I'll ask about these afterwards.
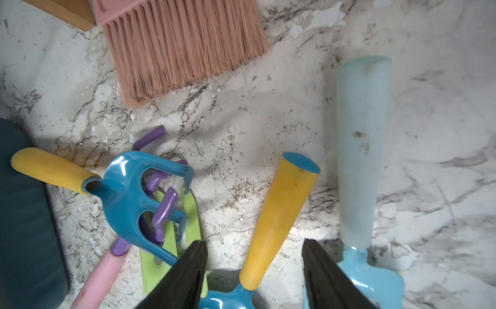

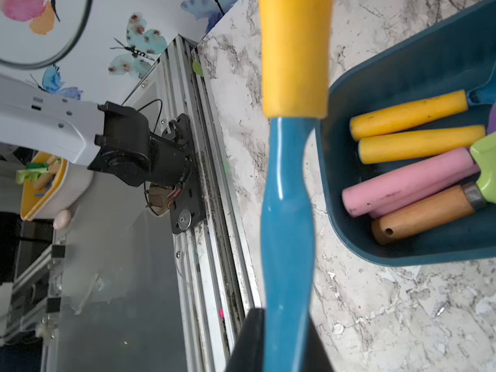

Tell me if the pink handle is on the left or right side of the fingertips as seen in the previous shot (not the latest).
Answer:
left
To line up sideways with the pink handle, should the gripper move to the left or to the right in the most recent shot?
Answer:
right
